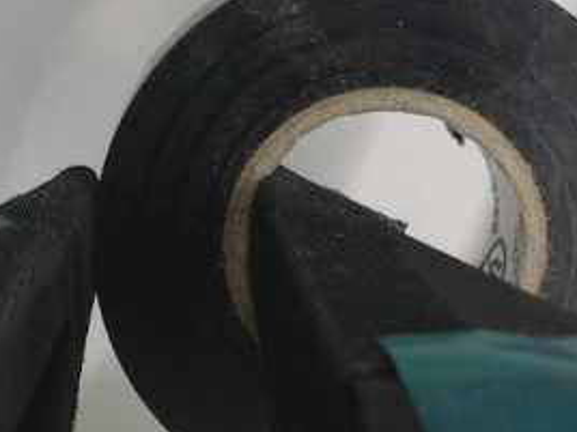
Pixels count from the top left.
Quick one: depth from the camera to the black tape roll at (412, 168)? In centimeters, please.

21.5 centimeters

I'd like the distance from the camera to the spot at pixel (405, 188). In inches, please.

8.5 inches

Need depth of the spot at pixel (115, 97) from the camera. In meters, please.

0.210 meters

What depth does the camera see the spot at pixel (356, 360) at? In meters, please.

0.088 meters

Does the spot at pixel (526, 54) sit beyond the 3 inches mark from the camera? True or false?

True

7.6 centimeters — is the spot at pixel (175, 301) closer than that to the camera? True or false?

False

